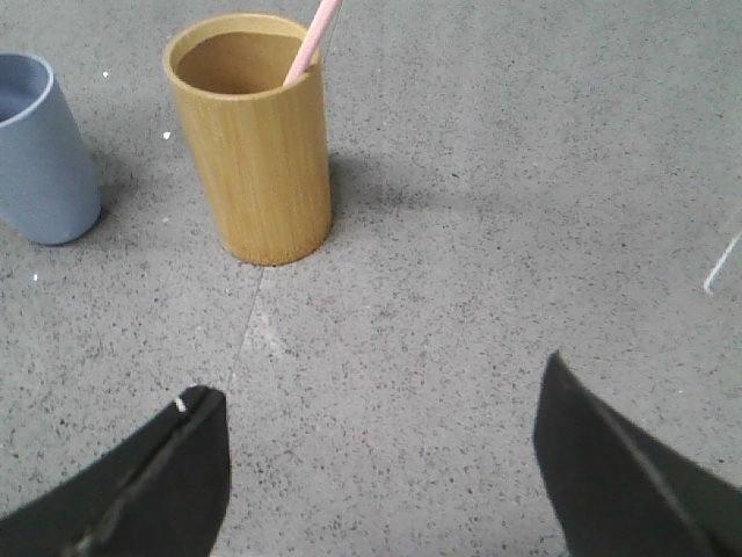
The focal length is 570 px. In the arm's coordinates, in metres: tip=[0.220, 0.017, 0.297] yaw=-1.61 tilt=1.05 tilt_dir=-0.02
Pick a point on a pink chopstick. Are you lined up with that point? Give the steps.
Pink chopstick: pixel (310, 41)
Where the gripper would land if lowered straight down: below the picture
Error right in the picture ≈ -0.030 m
Error up in the picture ≈ 0.207 m
Picture right, in the arm's axes = (cos(yaw), sin(yaw)) = (cos(-1.61), sin(-1.61)) = (-0.039, -0.999)
Picture up, in the arm's axes = (-sin(yaw), cos(yaw)) = (0.999, -0.039)
Move = error right · picture right + error up · picture up = -0.030 · (-0.039, -0.999) + 0.207 · (0.999, -0.039) = (0.208, 0.022) m
New position = tip + move = (0.220, 0.017) + (0.208, 0.022) = (0.428, 0.039) m
Length of the move = √(0.208² + 0.022²) = 0.209 m
Lined up (within 0.02 m)? 0.209 ≥ 0.02, so no
